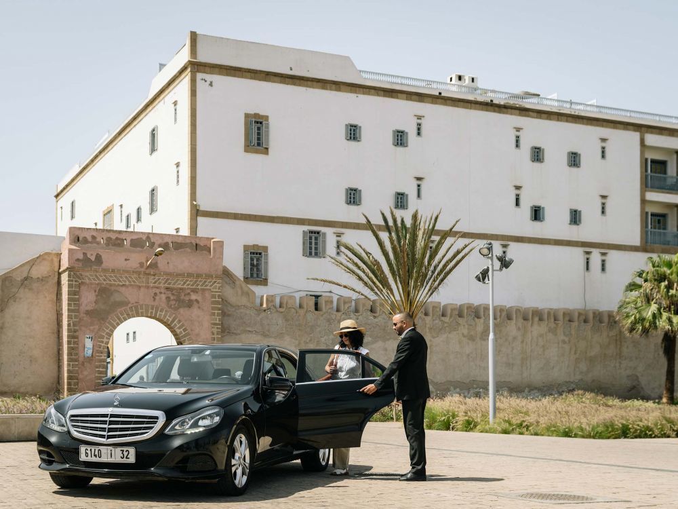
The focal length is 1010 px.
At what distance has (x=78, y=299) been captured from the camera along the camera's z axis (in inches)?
1145

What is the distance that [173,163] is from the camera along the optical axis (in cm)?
3975

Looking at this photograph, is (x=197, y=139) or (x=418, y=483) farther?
(x=197, y=139)

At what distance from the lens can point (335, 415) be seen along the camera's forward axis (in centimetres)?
1122

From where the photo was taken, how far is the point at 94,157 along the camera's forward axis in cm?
5322

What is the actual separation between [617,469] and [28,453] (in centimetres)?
805

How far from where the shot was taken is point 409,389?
11.1m

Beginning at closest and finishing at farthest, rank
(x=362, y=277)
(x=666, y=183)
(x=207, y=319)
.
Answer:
(x=207, y=319)
(x=362, y=277)
(x=666, y=183)

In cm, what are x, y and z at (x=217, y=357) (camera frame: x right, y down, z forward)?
(-133, 113, 1102)

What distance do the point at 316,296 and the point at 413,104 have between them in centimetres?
960

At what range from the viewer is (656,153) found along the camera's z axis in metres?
50.1

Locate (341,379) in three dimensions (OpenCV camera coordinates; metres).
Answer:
(0.03, 1.43, 11.46)

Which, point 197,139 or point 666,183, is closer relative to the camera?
point 197,139

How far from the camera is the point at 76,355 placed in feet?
95.1

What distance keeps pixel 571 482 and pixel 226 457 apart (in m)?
4.10

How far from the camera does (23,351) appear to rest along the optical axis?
29469 mm

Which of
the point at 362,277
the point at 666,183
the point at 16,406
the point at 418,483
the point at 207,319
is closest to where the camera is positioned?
the point at 418,483

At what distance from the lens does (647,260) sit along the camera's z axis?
1896 inches

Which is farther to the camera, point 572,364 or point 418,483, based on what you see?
point 572,364

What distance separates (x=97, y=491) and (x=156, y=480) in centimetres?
76

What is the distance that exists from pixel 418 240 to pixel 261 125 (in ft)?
26.6

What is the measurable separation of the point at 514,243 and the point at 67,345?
22533mm

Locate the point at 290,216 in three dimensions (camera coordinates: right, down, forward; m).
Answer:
(-1.91, -1.51, 39.62)
